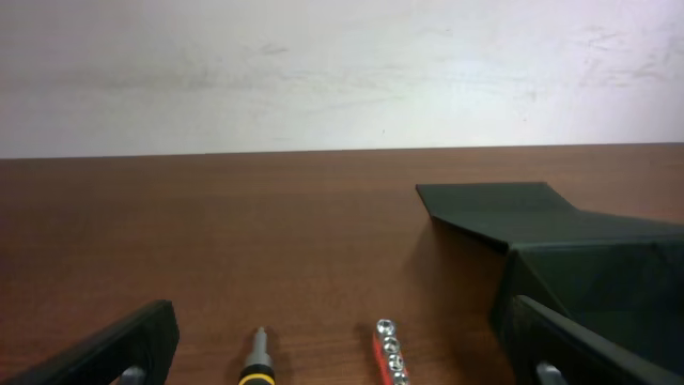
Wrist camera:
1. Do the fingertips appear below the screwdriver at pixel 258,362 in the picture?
no
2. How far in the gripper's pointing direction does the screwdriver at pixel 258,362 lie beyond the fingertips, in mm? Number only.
98
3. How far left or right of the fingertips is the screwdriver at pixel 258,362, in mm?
left by 60
